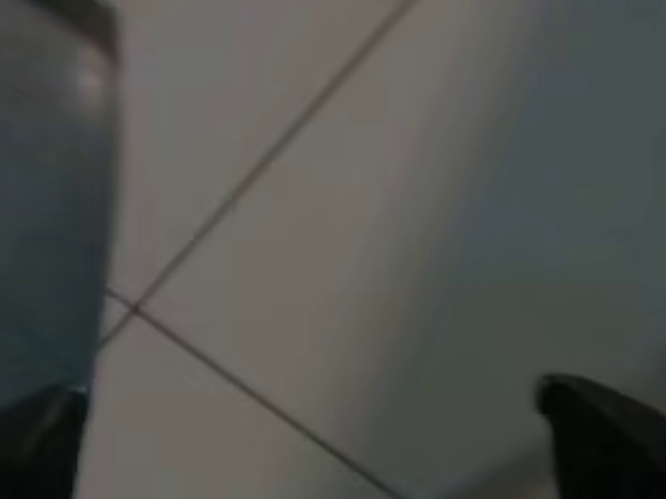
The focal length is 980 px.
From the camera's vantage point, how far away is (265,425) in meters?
0.73

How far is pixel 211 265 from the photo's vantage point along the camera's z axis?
26.06 inches

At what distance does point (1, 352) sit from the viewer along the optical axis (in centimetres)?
12.2

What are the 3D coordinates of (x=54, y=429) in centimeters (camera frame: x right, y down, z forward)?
(-2.7, 1.7, 9.1)

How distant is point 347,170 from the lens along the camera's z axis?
647 millimetres

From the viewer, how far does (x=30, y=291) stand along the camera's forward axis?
13.5 cm

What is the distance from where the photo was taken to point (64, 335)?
0.439 feet

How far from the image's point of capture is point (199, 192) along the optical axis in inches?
25.31

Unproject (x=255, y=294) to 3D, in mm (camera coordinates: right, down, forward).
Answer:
(-55, 31, 675)

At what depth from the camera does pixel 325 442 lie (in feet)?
2.40

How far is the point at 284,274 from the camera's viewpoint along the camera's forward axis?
0.67 meters

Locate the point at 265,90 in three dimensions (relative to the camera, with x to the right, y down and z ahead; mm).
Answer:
(-44, -100, 620)
